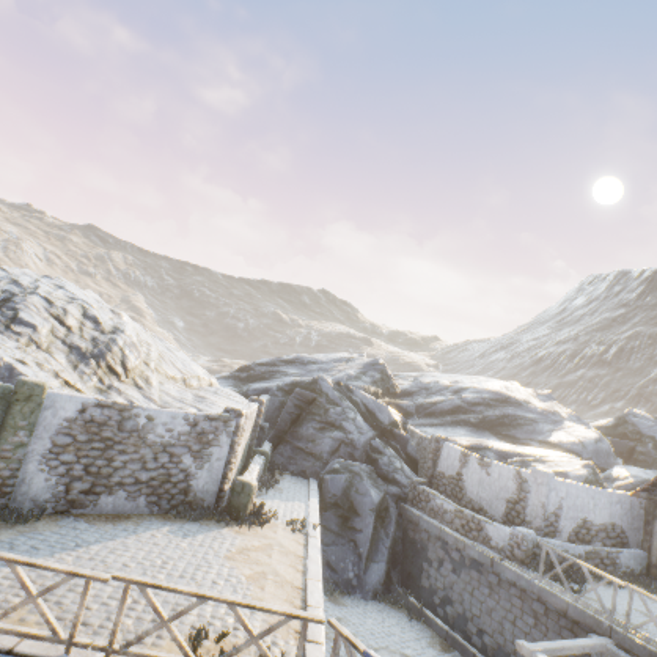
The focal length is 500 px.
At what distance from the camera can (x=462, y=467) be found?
22.5 metres

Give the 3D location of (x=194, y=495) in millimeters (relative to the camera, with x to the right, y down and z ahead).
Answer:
(-4016, 5029, 16466)

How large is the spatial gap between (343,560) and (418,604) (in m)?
3.38

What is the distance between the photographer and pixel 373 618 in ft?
65.0

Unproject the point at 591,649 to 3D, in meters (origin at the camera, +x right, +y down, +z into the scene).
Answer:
(6.83, 8.20, 13.48)

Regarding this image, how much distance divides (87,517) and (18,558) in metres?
6.06

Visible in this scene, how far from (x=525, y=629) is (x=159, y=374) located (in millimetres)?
19192

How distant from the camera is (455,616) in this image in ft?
63.3

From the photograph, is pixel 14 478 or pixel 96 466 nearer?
pixel 14 478

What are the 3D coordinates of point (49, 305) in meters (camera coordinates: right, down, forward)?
(-11.94, -1.09, 22.78)

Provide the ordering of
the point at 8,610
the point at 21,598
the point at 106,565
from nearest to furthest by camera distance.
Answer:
the point at 8,610 < the point at 21,598 < the point at 106,565

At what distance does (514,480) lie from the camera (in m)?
19.8

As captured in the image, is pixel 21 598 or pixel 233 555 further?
pixel 233 555

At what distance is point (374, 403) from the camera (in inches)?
1095

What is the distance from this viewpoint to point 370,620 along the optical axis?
64.4ft

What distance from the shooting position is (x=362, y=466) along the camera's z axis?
2414 cm

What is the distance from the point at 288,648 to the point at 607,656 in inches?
363

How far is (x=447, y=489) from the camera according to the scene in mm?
23061

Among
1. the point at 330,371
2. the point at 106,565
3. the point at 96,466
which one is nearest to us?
the point at 106,565

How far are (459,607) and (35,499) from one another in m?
14.5

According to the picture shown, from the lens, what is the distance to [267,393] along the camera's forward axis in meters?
30.4

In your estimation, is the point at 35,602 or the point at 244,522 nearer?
the point at 35,602

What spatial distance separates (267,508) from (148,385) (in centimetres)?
775
